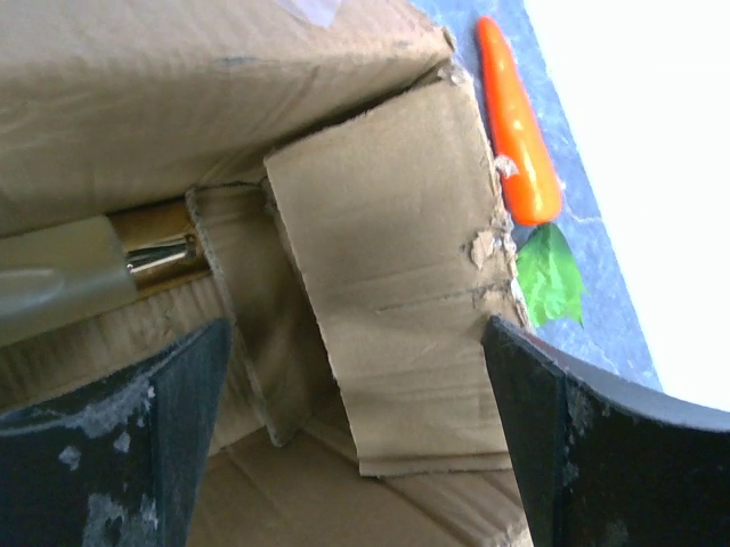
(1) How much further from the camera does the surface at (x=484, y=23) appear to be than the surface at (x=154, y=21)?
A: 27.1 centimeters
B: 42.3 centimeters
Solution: A
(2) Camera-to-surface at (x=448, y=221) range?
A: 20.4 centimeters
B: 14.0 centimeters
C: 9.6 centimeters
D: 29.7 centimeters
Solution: B
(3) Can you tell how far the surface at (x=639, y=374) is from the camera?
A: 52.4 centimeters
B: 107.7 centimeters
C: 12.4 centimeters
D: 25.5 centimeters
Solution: A
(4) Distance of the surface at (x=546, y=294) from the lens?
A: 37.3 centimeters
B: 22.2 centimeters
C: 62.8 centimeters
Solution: A
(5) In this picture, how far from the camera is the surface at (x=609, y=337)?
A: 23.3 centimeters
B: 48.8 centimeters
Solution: B
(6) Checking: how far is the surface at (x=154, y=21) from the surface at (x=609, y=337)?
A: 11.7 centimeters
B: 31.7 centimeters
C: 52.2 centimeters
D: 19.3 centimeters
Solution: C
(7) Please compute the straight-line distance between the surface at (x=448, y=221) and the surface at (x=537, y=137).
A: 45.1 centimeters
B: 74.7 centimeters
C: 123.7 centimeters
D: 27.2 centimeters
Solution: D
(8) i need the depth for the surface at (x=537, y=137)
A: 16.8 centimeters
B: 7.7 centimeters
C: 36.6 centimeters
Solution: C
